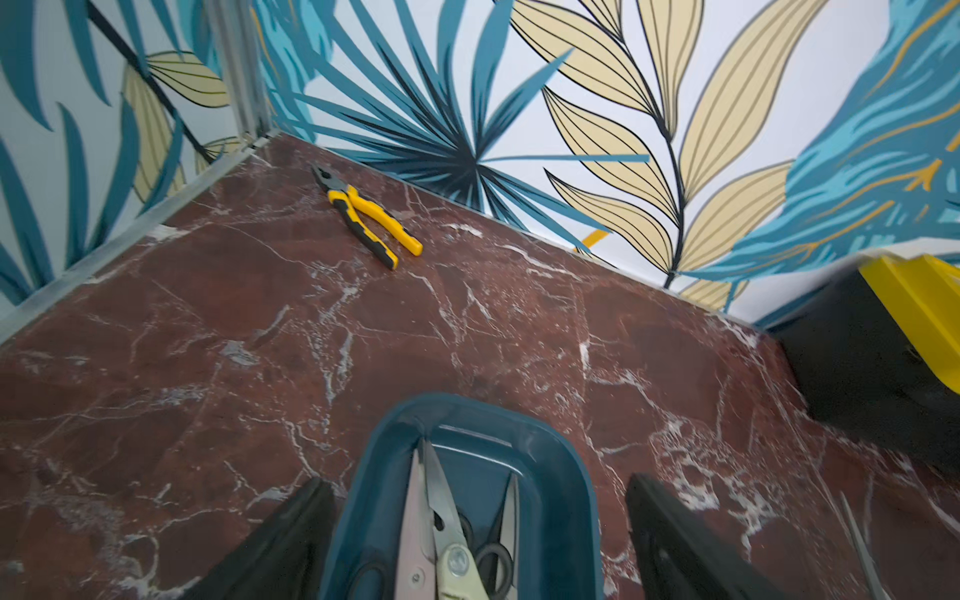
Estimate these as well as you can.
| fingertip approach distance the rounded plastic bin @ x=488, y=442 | 14.1 centimeters |
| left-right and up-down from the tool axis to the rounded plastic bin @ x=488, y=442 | right: 0.8 centimeters, down: 14.4 centimeters |
